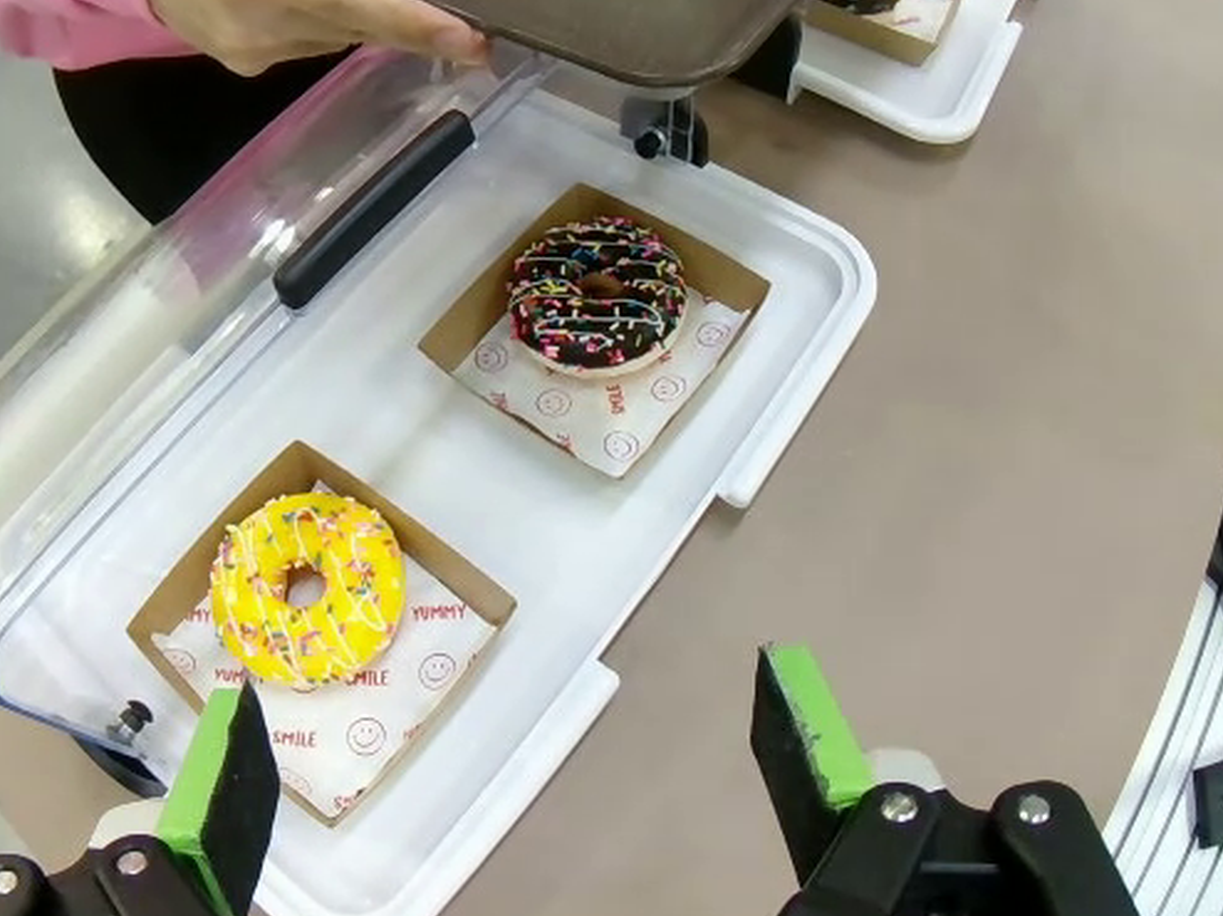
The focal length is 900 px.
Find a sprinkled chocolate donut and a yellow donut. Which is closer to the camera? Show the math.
Sprinkled chocolate donut: pixel (597, 298), depth ≈ 45.4 cm
Yellow donut: pixel (318, 644), depth ≈ 39.0 cm
Comparison: 39.0 < 45.4
Closer: yellow donut
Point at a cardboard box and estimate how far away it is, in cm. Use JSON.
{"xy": [894, 33], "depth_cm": 54.7}
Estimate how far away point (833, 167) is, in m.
0.53
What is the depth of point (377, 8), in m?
0.29
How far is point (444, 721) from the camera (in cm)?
39.1
